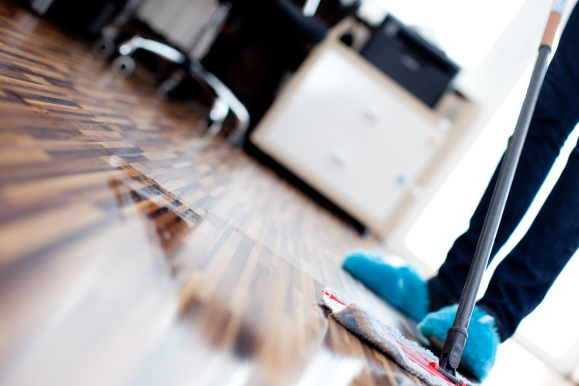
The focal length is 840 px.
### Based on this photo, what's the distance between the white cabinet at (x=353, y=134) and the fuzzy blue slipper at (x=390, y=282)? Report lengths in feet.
4.9

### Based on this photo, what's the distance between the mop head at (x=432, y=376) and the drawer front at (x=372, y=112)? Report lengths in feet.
6.9

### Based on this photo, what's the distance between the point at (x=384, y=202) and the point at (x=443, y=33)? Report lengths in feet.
3.4

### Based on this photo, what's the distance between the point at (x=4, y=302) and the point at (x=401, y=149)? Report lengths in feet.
8.4

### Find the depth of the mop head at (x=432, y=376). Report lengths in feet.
4.2

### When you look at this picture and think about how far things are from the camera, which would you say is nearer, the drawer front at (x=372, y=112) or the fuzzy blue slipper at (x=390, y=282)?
fuzzy blue slipper

